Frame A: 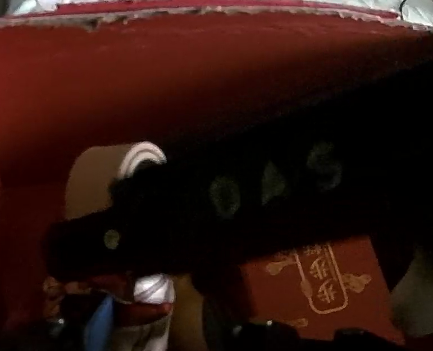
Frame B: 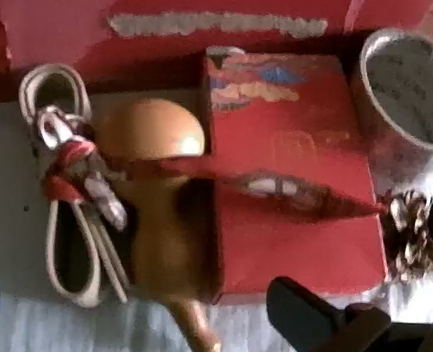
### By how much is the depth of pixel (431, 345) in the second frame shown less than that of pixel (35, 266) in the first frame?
143 mm

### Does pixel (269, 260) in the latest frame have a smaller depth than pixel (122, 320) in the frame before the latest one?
no

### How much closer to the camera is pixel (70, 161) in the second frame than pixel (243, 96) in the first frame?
46 mm

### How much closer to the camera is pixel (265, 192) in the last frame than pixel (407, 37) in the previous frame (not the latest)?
41 mm

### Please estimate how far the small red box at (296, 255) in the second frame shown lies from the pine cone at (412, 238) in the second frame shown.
67 mm

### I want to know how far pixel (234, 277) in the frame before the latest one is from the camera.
203 mm

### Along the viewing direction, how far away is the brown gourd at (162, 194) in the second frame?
208 mm

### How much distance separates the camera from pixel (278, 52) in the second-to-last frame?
212 mm

